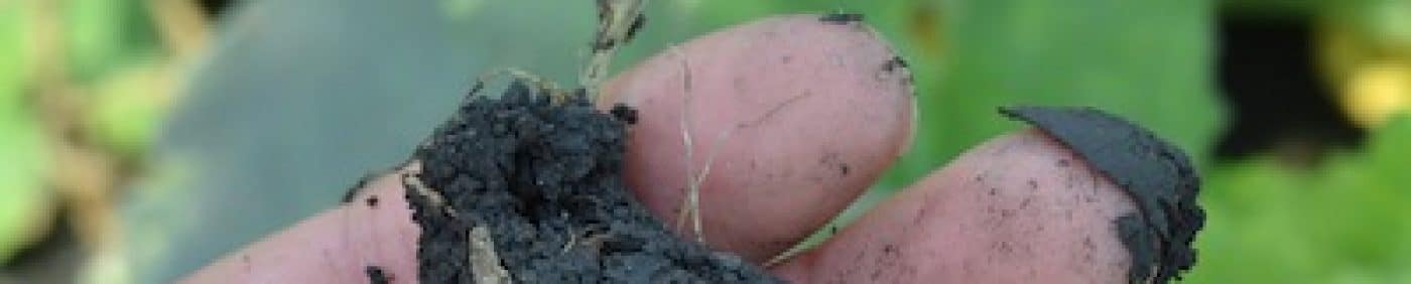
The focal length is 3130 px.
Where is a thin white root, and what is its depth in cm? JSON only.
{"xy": [690, 158], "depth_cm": 28.0}
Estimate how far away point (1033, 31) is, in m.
0.360
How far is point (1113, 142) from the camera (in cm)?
27.8
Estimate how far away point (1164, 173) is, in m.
0.277
